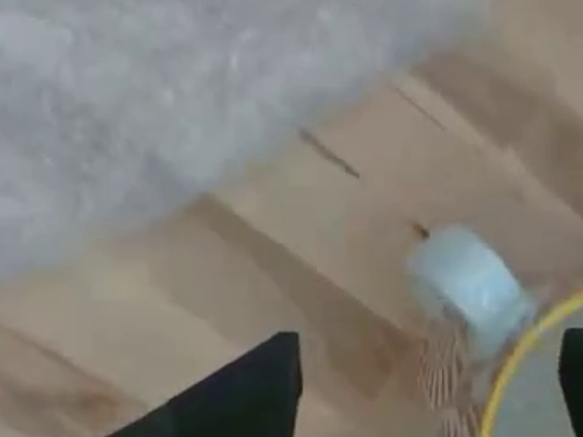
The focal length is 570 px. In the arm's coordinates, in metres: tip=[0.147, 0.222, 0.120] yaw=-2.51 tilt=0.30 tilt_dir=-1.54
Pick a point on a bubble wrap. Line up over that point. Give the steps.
Bubble wrap: pixel (74, 76)
Going straight down, the gripper lands at: (346, 259)
Error right in the image ≈ -0.106 m
Error up in the image ≈ 0.074 m
Image right, in the arm's axes = (cos(yaw), sin(yaw)) = (cos(-2.51), sin(-2.51)) = (-0.807, -0.590)
Image up, in the arm's axes = (-sin(yaw), cos(yaw)) = (0.590, -0.807)
Move = error right · image right + error up · image up = -0.106 · (-0.807, -0.590) + 0.074 · (0.590, -0.807) = (0.129, 0.003) m
New position = tip + move = (0.147, 0.222) + (0.129, 0.003) = (0.276, 0.225) m
Distance to move = √(0.129² + 0.003²) = 0.129 m
Lined up already (within 0.02 m)? 0.129 ≥ 0.02, so no
